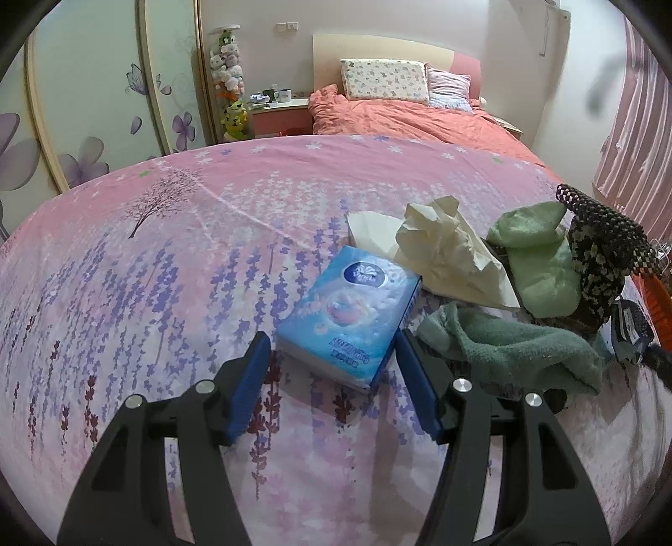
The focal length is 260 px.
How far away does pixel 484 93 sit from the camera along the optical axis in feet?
5.67

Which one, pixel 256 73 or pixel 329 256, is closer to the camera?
pixel 329 256

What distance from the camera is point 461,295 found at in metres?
0.14

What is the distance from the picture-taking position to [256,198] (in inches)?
8.91

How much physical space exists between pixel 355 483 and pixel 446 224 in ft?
0.47

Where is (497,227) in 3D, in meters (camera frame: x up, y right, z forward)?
(0.035, 0.121, 0.161)

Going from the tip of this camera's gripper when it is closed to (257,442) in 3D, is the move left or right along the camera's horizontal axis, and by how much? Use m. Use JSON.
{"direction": "left", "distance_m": 0.036}

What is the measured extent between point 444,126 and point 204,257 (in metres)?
1.60

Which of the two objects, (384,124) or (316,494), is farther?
(384,124)

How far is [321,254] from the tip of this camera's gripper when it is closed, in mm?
68

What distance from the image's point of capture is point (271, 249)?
182mm

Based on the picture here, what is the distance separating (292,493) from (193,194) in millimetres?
273

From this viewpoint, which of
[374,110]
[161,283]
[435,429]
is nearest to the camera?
[435,429]

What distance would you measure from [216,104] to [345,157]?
2018 mm

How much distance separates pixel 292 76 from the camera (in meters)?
1.58

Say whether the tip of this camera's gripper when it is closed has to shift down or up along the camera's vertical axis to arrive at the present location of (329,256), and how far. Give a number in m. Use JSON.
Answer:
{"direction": "up", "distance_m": 0.047}

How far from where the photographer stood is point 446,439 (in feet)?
0.20

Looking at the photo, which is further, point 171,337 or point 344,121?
point 344,121

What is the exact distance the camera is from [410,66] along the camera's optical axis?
1444mm

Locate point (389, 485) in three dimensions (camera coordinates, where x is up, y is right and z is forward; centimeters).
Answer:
(-9.7, 2.5, 8.7)

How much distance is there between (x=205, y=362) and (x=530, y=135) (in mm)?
3455

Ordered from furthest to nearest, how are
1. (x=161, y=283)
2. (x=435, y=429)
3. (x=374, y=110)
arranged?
(x=374, y=110) → (x=161, y=283) → (x=435, y=429)

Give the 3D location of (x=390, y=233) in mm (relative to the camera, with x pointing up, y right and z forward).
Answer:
(29, 40, 182)

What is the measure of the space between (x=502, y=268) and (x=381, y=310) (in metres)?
0.08

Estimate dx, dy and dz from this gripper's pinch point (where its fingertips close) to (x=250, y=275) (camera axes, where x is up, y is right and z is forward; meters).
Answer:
(0.034, -0.055, 0.035)

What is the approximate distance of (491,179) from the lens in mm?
277

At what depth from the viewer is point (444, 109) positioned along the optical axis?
5.054 feet
